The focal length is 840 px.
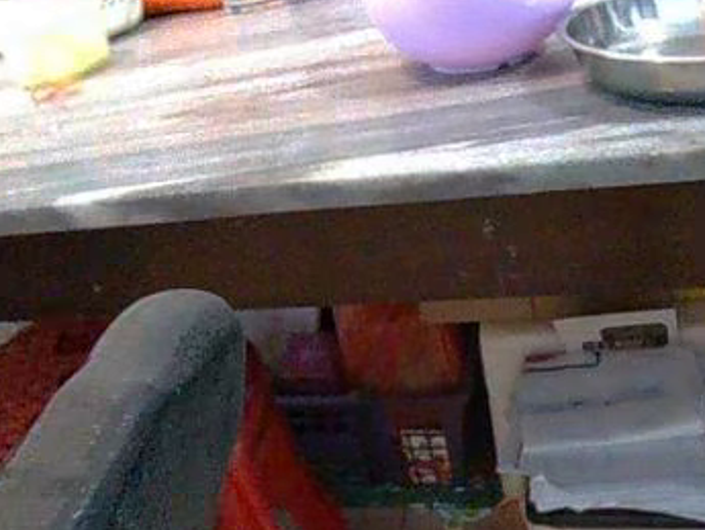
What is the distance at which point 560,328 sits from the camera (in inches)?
37.50

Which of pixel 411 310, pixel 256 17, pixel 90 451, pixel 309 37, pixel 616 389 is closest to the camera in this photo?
pixel 90 451

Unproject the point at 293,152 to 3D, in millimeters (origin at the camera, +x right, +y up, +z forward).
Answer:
(-30, 60, 451)

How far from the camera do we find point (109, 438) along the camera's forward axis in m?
0.071

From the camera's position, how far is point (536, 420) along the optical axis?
0.890m

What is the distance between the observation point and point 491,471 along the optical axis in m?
1.158

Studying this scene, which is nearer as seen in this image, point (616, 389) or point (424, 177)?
point (424, 177)

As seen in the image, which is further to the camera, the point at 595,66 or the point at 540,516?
the point at 540,516

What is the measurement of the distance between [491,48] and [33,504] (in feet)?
1.497

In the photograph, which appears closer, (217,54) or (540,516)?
(217,54)

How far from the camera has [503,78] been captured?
19.23 inches

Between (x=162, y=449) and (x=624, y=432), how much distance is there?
2.751 ft

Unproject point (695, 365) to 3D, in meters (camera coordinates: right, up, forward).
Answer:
(0.387, -0.112, 0.902)

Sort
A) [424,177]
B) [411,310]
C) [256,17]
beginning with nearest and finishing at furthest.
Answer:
[424,177]
[256,17]
[411,310]

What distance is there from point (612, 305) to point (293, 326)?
0.471 m

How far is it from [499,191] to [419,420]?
2.542ft

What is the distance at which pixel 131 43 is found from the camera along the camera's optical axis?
0.779 metres

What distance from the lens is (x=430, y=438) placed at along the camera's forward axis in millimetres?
1141

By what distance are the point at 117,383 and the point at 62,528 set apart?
0.060 ft

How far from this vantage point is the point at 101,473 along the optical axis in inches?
2.65

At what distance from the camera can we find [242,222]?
448 millimetres

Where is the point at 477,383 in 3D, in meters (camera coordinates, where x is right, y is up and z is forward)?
(0.173, -0.162, 1.135)

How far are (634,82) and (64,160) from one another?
0.333 m
